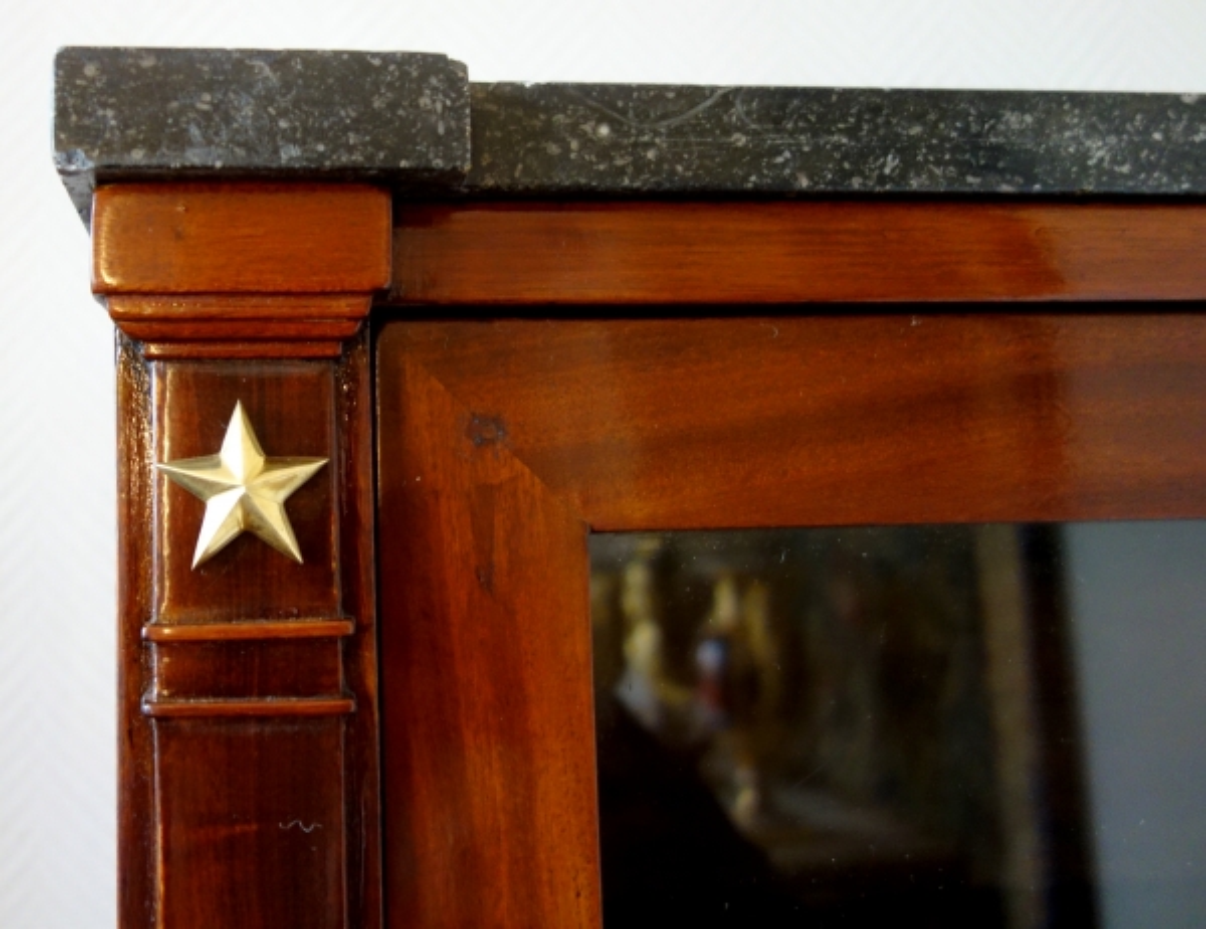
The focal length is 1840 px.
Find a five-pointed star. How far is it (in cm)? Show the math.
Location: (242, 491)
Opposite edges: (204, 457), (300, 549)
Apparent size = √((300 − 204)² + (549 − 457)²) = 133 px
Physical size ≈ 3.1 cm
Distance = focal length × physical size ÷ apparent size = 1840 × 3.1 ÷ 133 = 42.9 cm
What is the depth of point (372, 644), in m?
0.438
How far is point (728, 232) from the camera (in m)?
0.463
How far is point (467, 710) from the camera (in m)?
0.447
